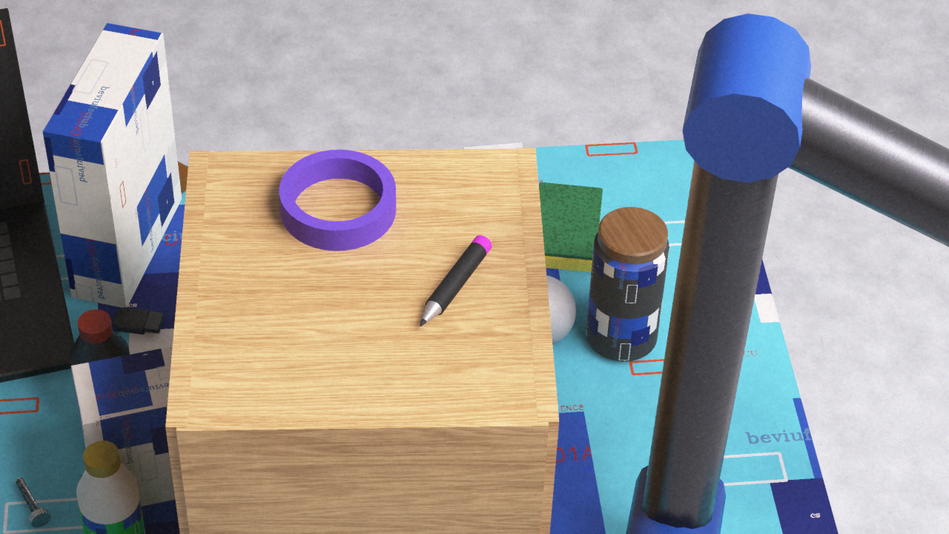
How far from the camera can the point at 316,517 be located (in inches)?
63.81

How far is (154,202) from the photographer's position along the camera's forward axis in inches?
81.07

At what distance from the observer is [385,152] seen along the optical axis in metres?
1.756

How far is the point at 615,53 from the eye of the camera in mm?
3262

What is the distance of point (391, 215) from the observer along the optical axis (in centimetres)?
168.5

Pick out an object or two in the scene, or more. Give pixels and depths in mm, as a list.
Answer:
- jar [627,283]: 1915 mm
- bottle [108,493]: 1720 mm

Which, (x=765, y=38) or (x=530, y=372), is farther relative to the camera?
(x=530, y=372)

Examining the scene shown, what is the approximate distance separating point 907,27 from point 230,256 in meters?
1.932

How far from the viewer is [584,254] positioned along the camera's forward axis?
2070 millimetres

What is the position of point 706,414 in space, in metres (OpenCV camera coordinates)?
(0.182, 0.116, 1.590)

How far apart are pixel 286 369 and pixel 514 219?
248 mm

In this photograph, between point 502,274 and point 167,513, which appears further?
point 167,513

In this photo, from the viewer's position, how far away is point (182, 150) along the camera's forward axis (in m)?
3.079

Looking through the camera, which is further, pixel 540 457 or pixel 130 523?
pixel 130 523

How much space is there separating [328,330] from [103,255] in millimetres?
454

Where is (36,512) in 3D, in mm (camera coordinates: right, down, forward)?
(-397, 223, 1835)

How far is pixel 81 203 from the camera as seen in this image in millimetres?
1940

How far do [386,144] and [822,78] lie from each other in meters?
0.712
